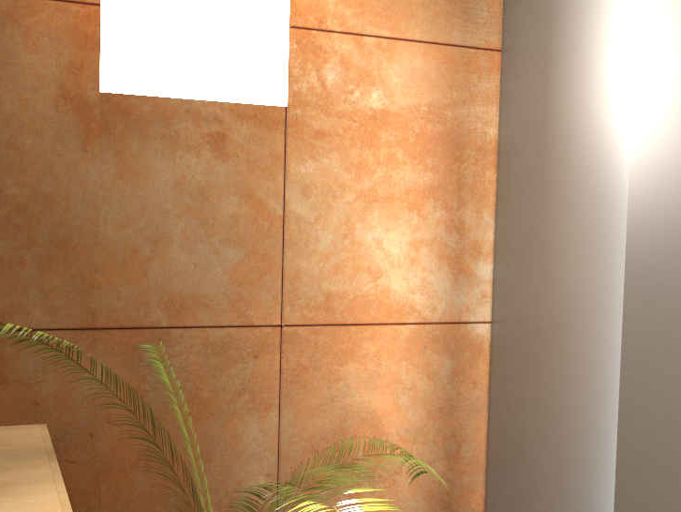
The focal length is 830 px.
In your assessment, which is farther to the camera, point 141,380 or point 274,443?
point 274,443

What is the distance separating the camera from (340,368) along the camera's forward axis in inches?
111

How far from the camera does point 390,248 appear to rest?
2880 mm

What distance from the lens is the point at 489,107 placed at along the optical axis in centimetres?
302

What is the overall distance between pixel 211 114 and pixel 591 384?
1.43 metres

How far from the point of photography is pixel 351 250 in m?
2.82

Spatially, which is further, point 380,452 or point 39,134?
point 380,452

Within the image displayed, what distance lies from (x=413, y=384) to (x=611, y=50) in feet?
4.12

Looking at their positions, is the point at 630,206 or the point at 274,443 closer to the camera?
the point at 630,206

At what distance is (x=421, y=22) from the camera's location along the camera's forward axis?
290 centimetres

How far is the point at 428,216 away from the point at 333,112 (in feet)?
1.63

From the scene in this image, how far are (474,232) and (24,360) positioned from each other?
62.5 inches

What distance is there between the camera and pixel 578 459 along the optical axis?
260 cm

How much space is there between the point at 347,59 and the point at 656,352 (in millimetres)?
1347

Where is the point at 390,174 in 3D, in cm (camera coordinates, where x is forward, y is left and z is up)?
(287, -17, 28)

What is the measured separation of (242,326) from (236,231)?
0.31 metres

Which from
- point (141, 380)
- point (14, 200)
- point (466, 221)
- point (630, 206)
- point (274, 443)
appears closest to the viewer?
point (630, 206)

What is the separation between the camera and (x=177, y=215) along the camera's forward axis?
258 centimetres

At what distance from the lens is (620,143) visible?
2.46m

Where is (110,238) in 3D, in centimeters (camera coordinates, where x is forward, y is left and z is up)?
(250, 70, 5)

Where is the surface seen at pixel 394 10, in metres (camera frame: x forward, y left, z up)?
(2.86, -0.18, 0.83)

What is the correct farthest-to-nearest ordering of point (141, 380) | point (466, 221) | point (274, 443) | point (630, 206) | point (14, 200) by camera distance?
point (466, 221), point (274, 443), point (141, 380), point (14, 200), point (630, 206)

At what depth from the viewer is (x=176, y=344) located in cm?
259
